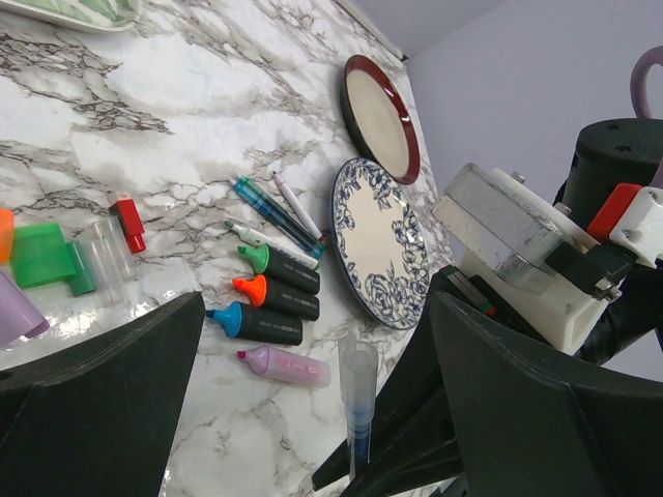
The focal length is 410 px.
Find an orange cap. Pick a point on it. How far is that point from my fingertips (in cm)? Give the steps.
Where the fingertips would meet: at (316, 304), depth ≈ 14.9 cm
Orange cap: at (254, 287), depth ≈ 32.2 cm
Forward = object depth - fingertip depth = 32.2 - 14.9 = 17.3 cm
Right of the fingertips ≈ -5.7 cm
Down from the fingertips ≈ 0.8 cm
Straight-line distance = √(forward² + right² + down²) = √(17.3² + (-5.7)² + 0.8²) = 18.2 cm
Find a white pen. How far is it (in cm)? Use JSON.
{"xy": [247, 233], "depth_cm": 33.8}
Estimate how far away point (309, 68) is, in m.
0.509
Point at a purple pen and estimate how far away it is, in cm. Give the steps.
Position in the image: (270, 362)
Edge pixels: (281, 380), (287, 352)
Apparent span = √((287 - 281)² + (380 - 352)²) = 29 px
Real span ≈ 2.2 cm
Distance from the camera = focal length · real span / apparent span = 410 · 2.2 / 29 = 31.1 cm
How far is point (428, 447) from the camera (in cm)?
17.7
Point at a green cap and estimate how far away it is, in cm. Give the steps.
Position in the image: (39, 259)
Edge pixels: (33, 225), (46, 282)
Apparent span = √((46 - 33)² + (282 - 225)²) = 58 px
Real span ≈ 3.1 cm
Distance from the camera = focal length · real span / apparent span = 410 · 3.1 / 58 = 21.9 cm
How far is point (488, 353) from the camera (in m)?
0.097
